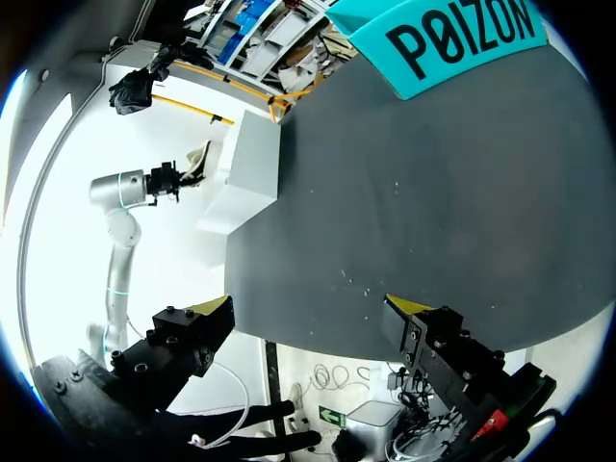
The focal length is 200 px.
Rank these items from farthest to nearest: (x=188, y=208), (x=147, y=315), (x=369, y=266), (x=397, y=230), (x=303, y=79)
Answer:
(x=303, y=79) → (x=188, y=208) → (x=147, y=315) → (x=369, y=266) → (x=397, y=230)

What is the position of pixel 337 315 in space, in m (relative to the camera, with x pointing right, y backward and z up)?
(0.045, -0.307, -0.140)

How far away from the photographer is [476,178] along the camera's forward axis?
18.0 cm

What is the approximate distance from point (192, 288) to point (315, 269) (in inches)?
53.66

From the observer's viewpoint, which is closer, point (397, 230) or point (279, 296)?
point (397, 230)

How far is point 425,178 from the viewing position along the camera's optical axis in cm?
23.8

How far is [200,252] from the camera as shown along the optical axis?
1.43 m

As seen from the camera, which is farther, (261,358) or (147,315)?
(261,358)

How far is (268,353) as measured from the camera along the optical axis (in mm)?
1544

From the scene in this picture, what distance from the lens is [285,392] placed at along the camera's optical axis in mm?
1375

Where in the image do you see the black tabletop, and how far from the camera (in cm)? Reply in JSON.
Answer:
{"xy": [414, 192], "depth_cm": 24.9}

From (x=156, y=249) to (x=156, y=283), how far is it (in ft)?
0.83

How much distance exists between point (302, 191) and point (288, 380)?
5.594 ft

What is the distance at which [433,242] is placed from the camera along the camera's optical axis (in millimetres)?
217

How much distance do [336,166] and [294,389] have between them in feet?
5.80

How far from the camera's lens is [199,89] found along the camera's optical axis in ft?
5.11

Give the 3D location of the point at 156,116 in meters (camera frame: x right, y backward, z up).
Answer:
(-1.441, -1.285, 1.051)

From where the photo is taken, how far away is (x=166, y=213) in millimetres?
1304
